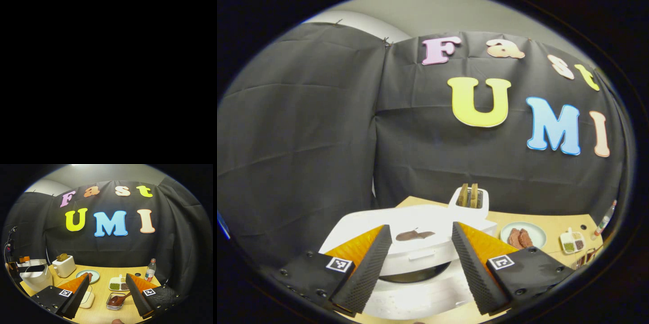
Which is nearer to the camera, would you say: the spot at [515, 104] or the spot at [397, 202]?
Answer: the spot at [515, 104]
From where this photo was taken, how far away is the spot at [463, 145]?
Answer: approx. 0.723 meters
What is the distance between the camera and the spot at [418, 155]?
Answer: approx. 0.829 meters
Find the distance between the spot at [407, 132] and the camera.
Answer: approx. 0.838 meters
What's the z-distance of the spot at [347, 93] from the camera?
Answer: approx. 0.687 meters
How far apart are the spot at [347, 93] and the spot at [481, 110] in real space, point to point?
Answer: approx. 0.790 meters
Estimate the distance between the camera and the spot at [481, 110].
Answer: approx. 0.666 meters
